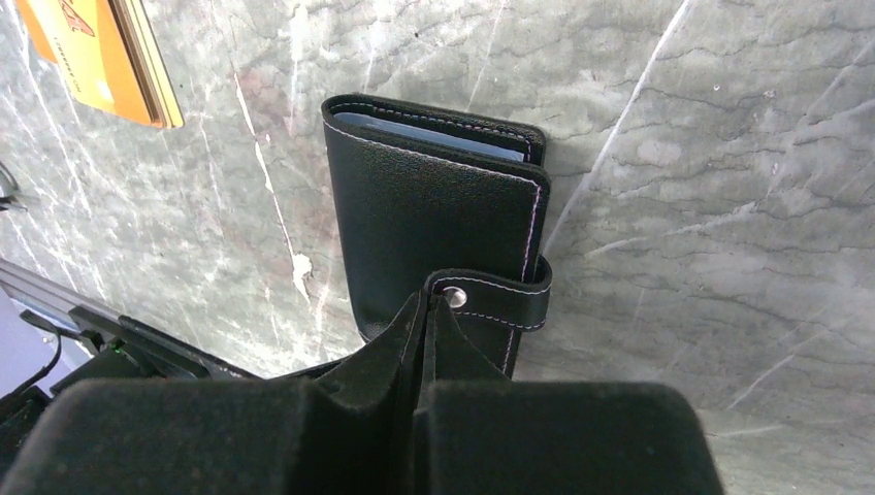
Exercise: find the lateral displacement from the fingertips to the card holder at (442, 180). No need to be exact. Roughly 5 mm right.
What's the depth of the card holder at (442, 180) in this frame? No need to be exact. Approximately 124 mm.
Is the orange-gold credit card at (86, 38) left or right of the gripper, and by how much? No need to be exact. Should be 147 mm left.
